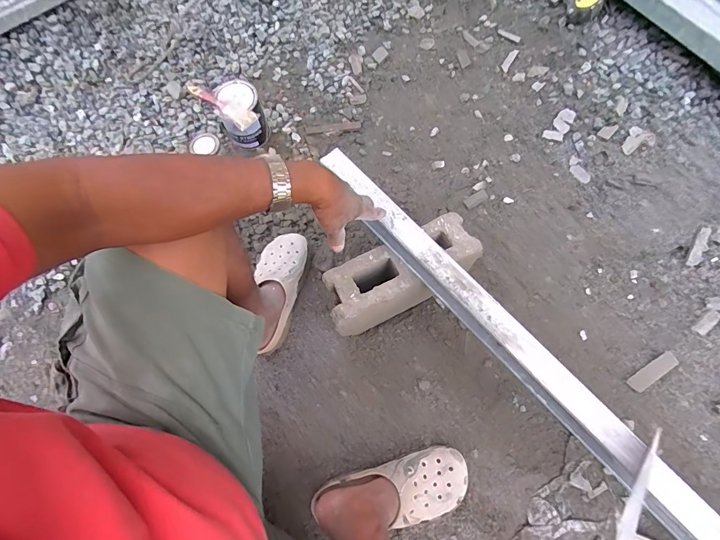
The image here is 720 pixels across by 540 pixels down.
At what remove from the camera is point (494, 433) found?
0.719m

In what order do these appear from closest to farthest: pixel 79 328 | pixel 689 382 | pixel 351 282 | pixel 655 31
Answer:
1. pixel 79 328
2. pixel 351 282
3. pixel 689 382
4. pixel 655 31

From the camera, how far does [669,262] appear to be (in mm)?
836

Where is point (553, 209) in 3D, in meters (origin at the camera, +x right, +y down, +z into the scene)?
(0.452, -0.140, 0.858)

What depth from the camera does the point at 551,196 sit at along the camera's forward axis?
34.29 inches

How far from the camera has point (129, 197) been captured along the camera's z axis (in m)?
0.318

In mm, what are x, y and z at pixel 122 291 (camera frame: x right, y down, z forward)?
(-252, 23, 392)

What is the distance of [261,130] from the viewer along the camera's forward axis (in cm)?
100.7

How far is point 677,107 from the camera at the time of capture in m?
0.878

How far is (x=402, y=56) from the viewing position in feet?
3.515

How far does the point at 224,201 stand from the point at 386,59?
3.019 ft

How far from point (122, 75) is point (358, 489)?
1302 mm

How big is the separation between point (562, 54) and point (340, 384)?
1.017 metres

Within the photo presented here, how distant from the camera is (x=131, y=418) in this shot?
39.0cm

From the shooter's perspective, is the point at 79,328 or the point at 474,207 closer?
the point at 79,328

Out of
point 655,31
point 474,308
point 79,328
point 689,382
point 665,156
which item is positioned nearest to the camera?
point 79,328

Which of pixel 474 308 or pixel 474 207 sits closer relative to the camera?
pixel 474 308

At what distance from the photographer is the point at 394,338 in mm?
801

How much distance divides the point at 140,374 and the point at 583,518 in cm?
77.7

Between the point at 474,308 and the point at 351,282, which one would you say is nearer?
the point at 474,308

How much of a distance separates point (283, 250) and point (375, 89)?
0.558 meters

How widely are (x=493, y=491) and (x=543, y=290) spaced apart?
42.7cm

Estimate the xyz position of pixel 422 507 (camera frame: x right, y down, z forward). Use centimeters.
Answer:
(11.1, 42.0, 65.1)
